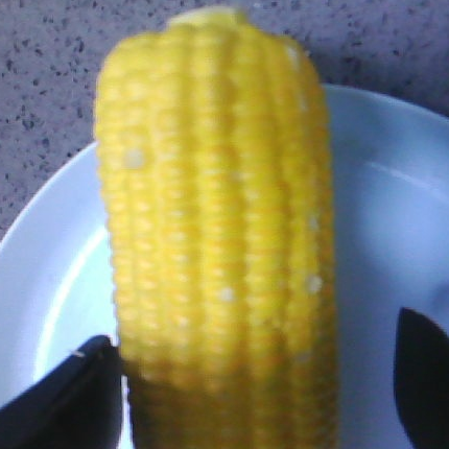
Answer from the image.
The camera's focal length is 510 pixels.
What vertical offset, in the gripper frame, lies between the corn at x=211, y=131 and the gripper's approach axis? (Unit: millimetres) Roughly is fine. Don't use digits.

Fifty-four millimetres up

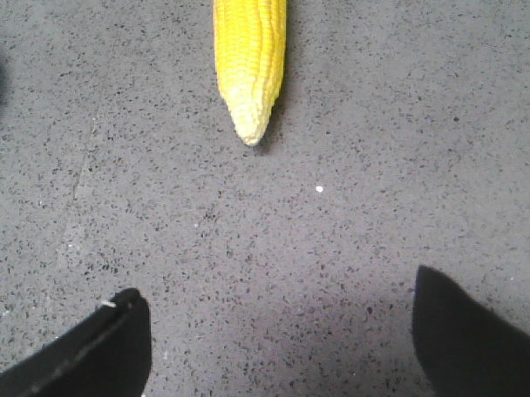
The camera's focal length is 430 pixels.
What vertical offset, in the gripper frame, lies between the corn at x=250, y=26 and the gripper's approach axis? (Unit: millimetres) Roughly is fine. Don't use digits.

Seventy-seven millimetres up

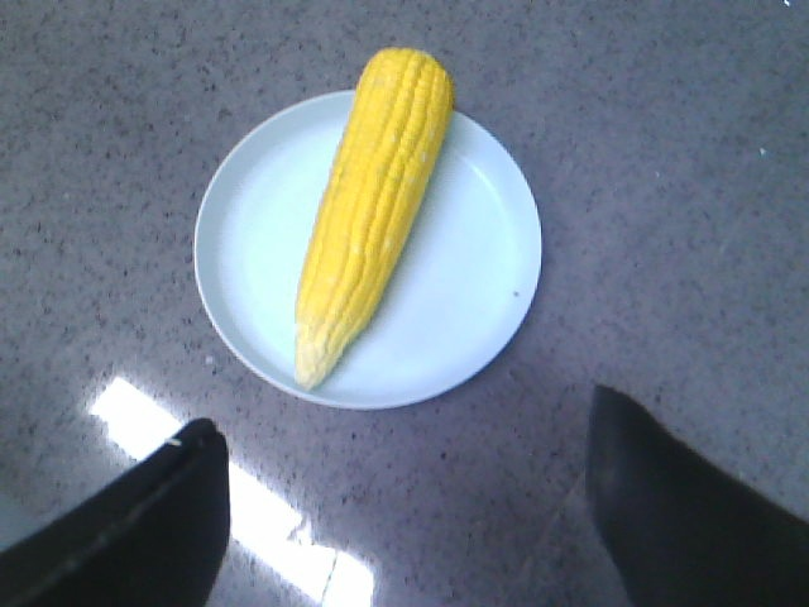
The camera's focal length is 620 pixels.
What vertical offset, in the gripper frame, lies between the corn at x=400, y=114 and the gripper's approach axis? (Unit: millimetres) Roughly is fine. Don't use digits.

Forty-three millimetres up

